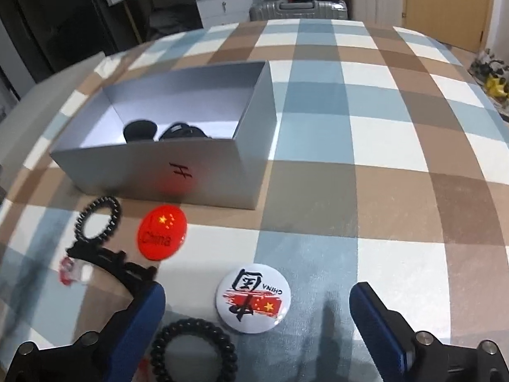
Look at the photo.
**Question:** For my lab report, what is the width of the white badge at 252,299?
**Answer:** 4.4 centimeters

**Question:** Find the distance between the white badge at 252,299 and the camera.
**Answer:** 13.7 centimeters

